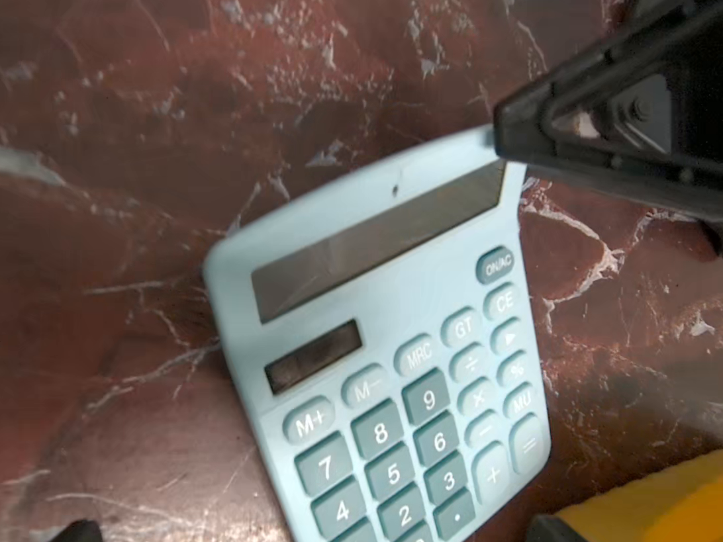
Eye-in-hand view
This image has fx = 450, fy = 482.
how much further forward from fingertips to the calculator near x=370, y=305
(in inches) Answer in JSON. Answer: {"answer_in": 2.4}
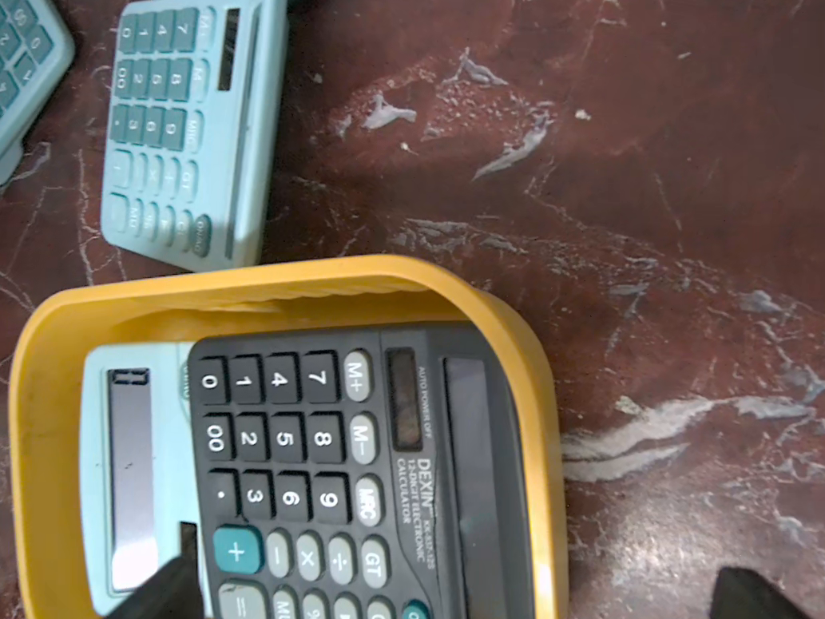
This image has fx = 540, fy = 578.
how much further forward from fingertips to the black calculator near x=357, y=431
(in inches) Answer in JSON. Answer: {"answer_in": 3.6}
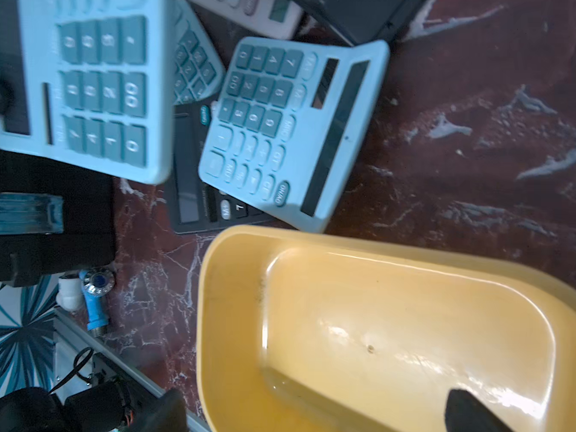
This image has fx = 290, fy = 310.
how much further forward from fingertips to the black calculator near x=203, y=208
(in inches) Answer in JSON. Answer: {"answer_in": 7.9}
